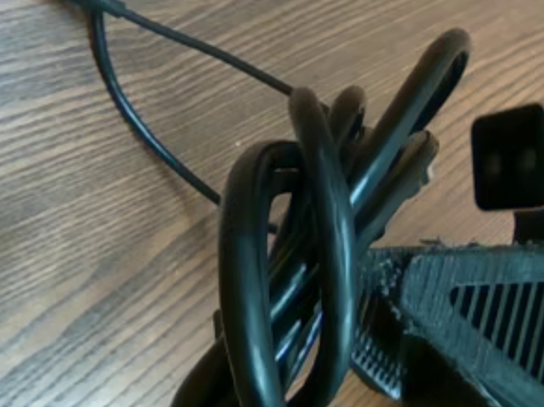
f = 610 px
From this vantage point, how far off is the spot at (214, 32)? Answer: 31.0 cm
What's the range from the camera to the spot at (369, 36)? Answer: 37.7 cm
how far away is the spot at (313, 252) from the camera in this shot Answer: 9.0 cm
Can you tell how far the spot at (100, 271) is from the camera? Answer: 27.8 cm
